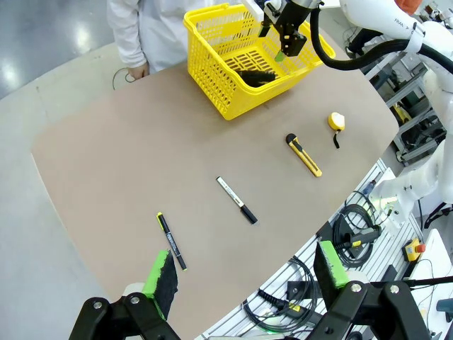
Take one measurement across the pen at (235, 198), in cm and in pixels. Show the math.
True size ~ 13.7 cm
Opposite edges: (218, 177), (255, 223)
Size in the image = sqrt((255 - 218)**2 + (223 - 177)**2) = 59 px
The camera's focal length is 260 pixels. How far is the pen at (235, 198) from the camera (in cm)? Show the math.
Distance from the camera = focal length * true size / size in the image = 260 * 13.7 / 59 = 60.4 cm
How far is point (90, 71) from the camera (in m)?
1.530
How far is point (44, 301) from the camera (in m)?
1.017
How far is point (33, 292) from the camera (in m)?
1.008
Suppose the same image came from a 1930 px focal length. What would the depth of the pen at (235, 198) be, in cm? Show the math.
Distance from the camera = focal length * true size / size in the image = 1930 * 13.7 / 59 = 448.2 cm
